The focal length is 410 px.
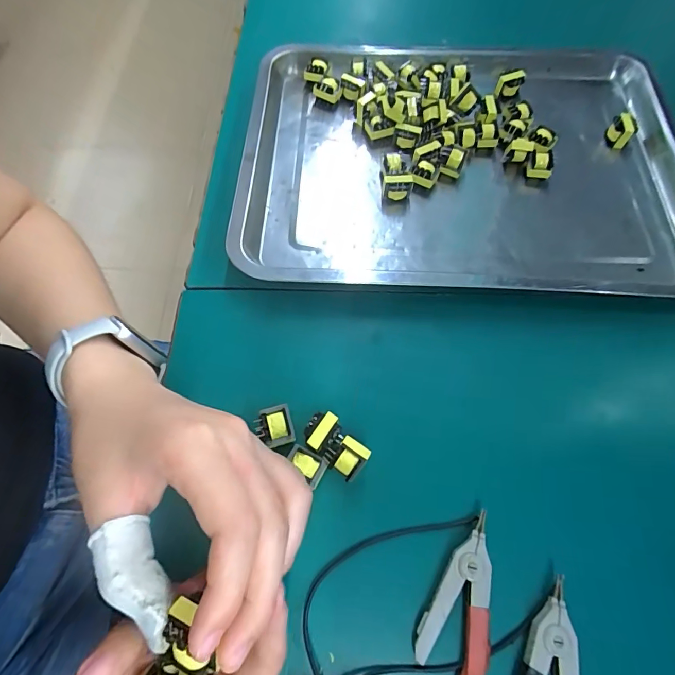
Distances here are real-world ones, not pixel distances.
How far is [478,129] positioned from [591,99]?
135mm

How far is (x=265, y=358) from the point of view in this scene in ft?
1.10

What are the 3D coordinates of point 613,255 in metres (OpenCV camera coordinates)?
(0.227, -0.068, 0.332)

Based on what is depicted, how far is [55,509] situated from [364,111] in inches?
17.44

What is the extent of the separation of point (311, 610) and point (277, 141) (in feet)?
1.25

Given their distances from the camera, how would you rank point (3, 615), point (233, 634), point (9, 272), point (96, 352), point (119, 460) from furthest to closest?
point (3, 615) > point (9, 272) > point (96, 352) > point (119, 460) > point (233, 634)

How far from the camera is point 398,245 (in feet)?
1.11

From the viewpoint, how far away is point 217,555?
5.91 inches

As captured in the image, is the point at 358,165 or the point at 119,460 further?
the point at 358,165

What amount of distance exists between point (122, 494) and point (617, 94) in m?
0.53

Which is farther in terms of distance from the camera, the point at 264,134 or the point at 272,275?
the point at 264,134

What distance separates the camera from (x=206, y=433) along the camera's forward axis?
0.569 feet

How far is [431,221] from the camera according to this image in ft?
1.14

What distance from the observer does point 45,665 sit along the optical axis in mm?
332

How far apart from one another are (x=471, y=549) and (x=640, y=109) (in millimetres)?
443

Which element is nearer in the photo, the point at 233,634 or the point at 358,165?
the point at 233,634

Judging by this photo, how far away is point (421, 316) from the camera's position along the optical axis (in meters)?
0.32

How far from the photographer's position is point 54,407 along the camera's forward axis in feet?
1.25

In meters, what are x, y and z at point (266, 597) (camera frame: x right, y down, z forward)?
(-0.028, 0.101, 0.160)

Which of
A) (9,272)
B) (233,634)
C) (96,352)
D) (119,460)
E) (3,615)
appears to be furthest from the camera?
(3,615)

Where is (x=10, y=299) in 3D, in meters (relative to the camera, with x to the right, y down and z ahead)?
(-0.225, -0.026, 0.281)

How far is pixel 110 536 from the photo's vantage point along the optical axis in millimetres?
167

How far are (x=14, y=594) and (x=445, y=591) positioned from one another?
1.091 ft
